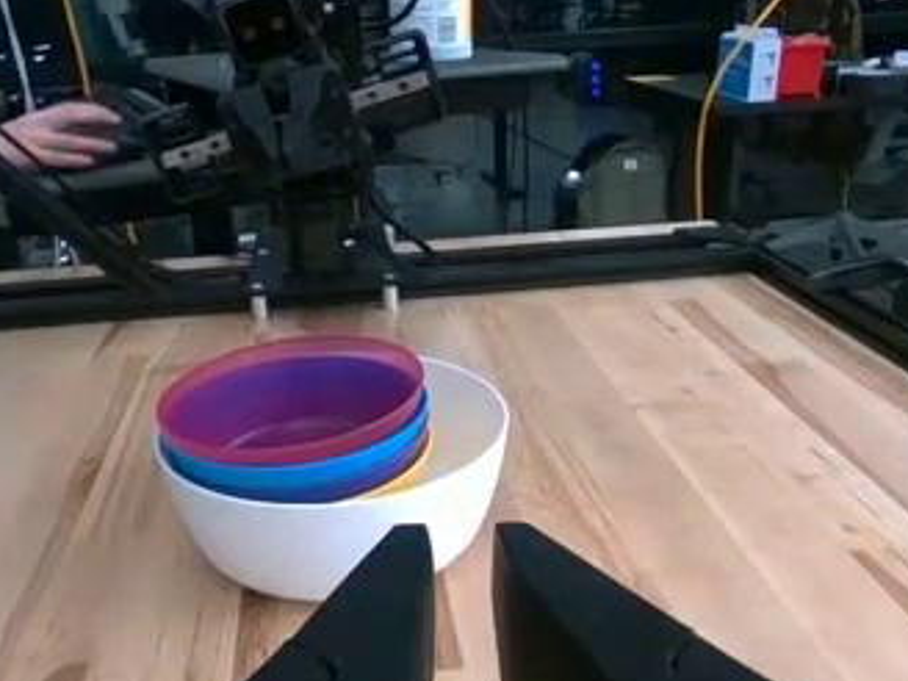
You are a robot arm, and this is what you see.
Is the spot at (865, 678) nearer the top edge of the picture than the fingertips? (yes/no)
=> No.
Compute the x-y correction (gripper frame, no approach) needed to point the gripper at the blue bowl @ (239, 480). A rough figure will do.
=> Left 7 cm, down 9 cm.
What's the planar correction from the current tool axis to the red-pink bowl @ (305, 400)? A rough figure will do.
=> Left 5 cm, down 10 cm.
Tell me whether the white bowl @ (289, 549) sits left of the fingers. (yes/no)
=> Yes.
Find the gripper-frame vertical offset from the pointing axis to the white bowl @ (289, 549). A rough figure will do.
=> Down 11 cm.
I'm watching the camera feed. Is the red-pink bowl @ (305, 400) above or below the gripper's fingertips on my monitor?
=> Above.
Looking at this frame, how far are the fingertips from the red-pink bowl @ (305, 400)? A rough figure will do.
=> 34 cm.
